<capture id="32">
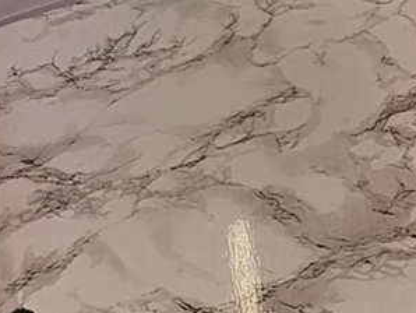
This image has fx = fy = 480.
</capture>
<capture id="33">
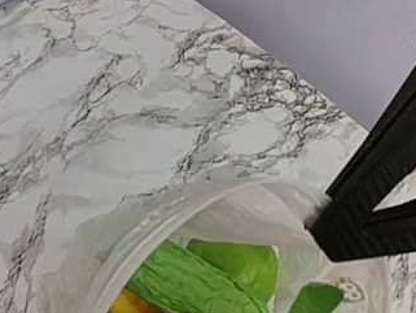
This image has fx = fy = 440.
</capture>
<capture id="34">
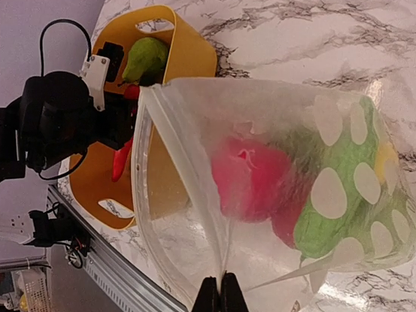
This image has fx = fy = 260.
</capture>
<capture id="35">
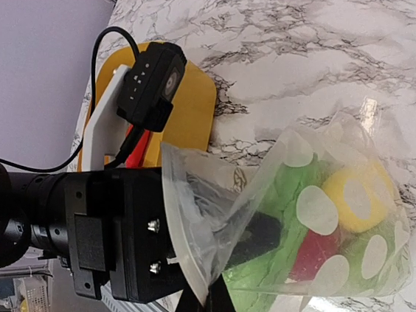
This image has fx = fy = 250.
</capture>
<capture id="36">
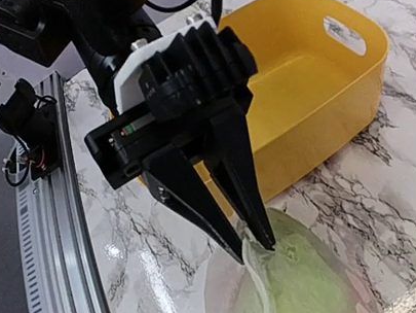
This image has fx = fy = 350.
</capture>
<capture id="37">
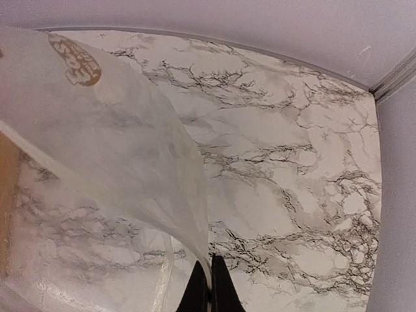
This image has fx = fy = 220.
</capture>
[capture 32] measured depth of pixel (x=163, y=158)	0.405 metres
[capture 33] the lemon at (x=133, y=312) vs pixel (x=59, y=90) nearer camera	The lemon at (x=133, y=312)
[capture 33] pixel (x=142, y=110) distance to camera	0.481 metres
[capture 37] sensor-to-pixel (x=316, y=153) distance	0.351 metres
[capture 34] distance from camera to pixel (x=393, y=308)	0.215 metres
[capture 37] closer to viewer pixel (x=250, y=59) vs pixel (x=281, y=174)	Pixel (x=281, y=174)
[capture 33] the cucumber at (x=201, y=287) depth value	0.241 metres
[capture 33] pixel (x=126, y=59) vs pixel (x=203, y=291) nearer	Pixel (x=203, y=291)
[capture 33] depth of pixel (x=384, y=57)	0.536 metres
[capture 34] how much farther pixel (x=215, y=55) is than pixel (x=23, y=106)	0.149 metres
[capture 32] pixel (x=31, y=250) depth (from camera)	0.396 metres
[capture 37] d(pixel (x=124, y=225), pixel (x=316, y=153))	0.328 metres
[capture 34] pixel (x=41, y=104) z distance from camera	0.216 metres
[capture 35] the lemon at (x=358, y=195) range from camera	0.243 metres
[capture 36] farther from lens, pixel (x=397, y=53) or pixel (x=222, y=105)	Pixel (x=397, y=53)
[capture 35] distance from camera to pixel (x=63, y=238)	0.131 metres
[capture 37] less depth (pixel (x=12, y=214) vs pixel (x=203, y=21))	Pixel (x=12, y=214)
